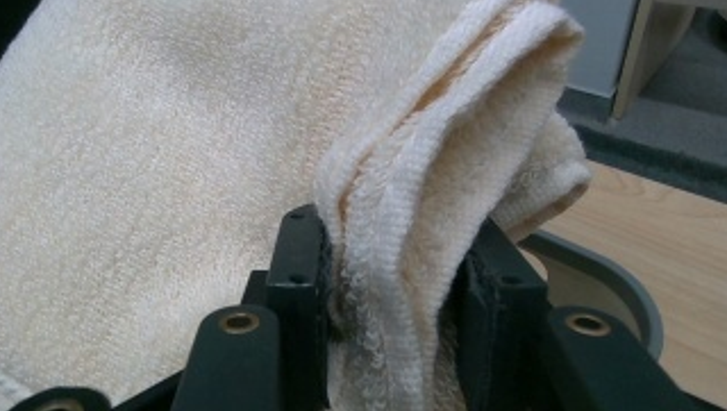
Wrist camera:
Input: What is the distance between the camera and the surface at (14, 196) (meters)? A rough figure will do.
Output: 0.10 m.
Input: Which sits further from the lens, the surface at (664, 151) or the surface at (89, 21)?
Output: The surface at (664, 151).
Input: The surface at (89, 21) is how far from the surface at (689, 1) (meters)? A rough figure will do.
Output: 1.31 m.
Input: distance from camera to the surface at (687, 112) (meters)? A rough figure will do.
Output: 1.31 m.
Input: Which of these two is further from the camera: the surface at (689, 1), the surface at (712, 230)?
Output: The surface at (689, 1).
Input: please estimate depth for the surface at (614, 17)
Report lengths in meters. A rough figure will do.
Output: 1.18 m.
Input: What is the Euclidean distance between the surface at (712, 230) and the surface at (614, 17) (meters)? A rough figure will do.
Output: 1.02 m.
